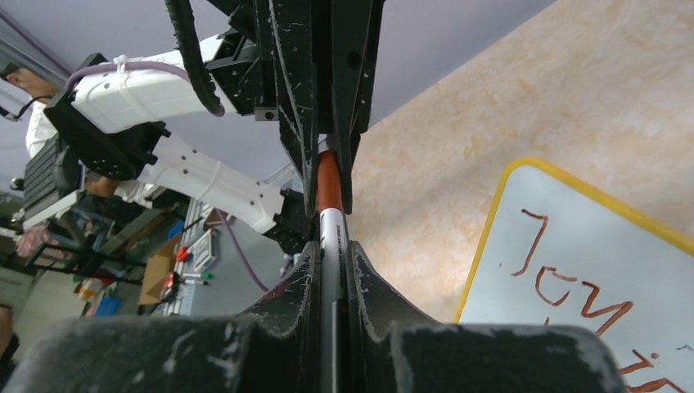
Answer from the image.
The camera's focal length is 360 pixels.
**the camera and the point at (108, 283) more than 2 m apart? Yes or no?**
yes

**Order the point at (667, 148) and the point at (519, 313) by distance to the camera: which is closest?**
the point at (519, 313)

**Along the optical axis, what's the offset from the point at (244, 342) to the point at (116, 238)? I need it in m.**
about 3.032 m

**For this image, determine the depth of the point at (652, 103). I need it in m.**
about 0.433 m

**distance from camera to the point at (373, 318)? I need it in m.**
about 0.072 m

